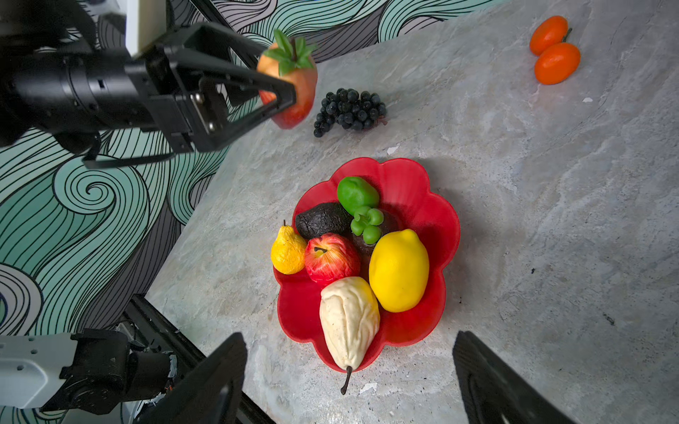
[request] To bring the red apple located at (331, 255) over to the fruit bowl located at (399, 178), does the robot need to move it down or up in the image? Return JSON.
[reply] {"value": "up"}
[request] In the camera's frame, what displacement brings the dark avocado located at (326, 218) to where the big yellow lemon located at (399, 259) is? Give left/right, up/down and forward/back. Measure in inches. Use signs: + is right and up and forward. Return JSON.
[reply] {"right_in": 3.2, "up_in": -1.3, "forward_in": -3.9}
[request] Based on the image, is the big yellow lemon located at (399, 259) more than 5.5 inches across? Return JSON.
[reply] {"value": false}
